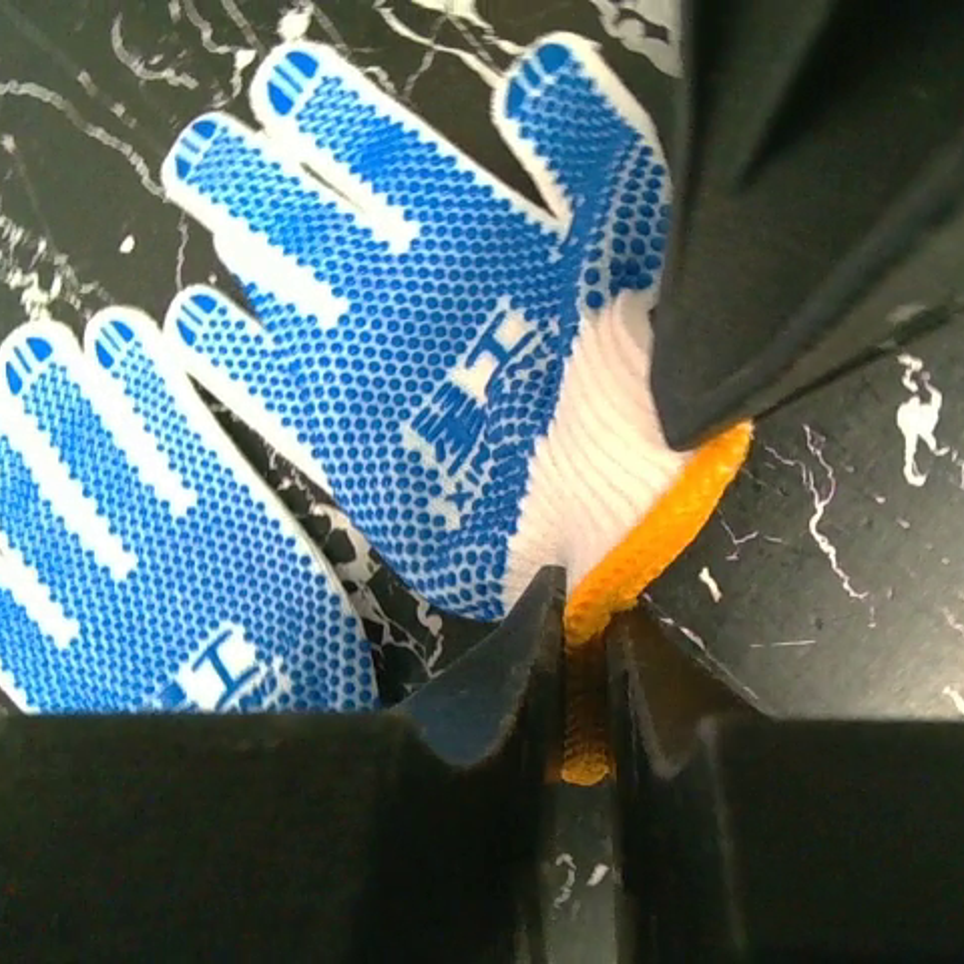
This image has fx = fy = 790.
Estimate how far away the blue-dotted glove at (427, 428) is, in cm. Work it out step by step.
Physical size ≈ 13.5 cm
Endpoints: (416, 116), (434, 602)
Size in the image = √((434 - 416)² + (602 - 116)²) = 486 px
Distance from the camera = focal length × physical size / size in the image = 790 × 13.5 / 486 = 21.9 cm
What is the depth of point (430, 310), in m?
0.211
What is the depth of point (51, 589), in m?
0.229
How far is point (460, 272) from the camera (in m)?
0.210
